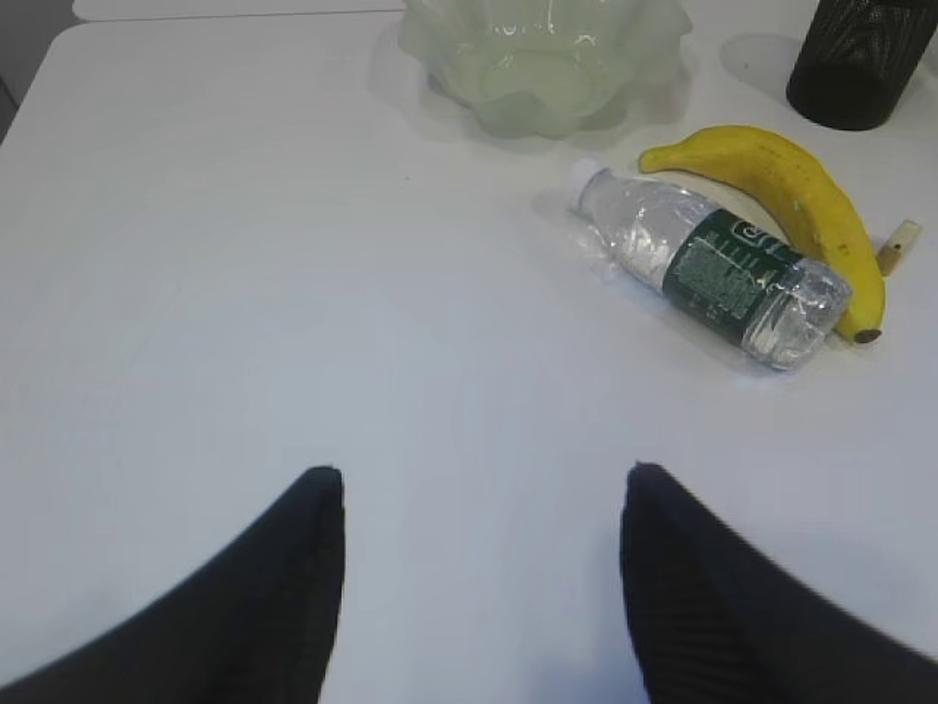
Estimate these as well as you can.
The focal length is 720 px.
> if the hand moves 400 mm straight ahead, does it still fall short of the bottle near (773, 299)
No.
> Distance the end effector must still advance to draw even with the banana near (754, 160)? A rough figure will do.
0.39 m.
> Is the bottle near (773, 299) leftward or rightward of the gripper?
Right.
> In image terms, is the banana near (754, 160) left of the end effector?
No.
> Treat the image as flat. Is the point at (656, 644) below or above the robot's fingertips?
Below.
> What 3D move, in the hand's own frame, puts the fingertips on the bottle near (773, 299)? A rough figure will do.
Right 0.15 m, down 0.05 m, forward 0.26 m.
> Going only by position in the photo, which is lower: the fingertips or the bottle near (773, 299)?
The fingertips.
